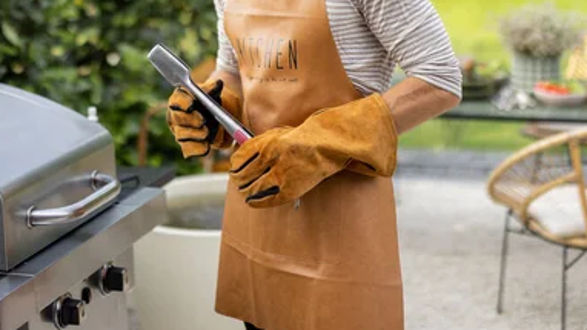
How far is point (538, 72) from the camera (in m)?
4.324
